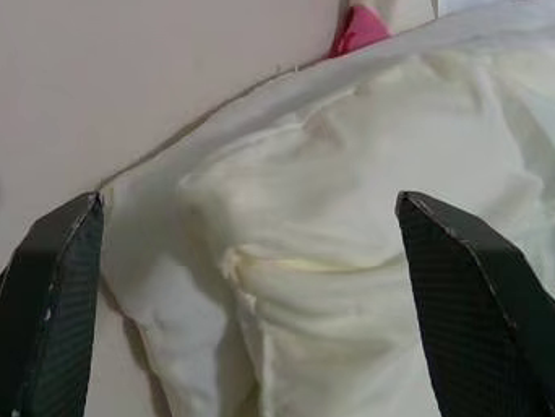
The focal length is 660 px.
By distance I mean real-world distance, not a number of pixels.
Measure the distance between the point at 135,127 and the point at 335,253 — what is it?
8.5cm

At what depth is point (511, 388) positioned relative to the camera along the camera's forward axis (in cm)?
8.2

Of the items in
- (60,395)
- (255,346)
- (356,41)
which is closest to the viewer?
(60,395)

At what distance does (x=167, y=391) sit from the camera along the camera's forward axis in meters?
0.207

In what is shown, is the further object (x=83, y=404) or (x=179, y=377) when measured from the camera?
(x=179, y=377)

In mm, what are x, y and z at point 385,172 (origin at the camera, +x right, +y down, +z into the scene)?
(30, -11, 191)

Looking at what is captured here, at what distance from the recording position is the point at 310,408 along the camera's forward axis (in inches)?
7.41

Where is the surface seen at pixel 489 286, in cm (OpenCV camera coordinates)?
(2.6, 0.9, 8.7)

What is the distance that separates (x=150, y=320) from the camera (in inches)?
7.67

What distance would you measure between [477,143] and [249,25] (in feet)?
0.321

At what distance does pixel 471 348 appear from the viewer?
9.2cm

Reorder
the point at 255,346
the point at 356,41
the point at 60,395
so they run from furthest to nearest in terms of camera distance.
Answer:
the point at 356,41
the point at 255,346
the point at 60,395

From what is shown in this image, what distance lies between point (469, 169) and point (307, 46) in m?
0.095

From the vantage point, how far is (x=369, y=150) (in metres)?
0.191

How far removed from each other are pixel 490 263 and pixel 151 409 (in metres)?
0.162

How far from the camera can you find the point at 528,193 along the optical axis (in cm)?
23.2

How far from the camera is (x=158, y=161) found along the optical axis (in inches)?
8.07

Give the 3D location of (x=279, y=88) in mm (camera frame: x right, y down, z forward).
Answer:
(1, -41, 220)

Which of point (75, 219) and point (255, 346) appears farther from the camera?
point (255, 346)

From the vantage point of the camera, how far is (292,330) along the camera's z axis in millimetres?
180

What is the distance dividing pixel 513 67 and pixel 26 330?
20.3 cm

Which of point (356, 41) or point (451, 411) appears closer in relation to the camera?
point (451, 411)
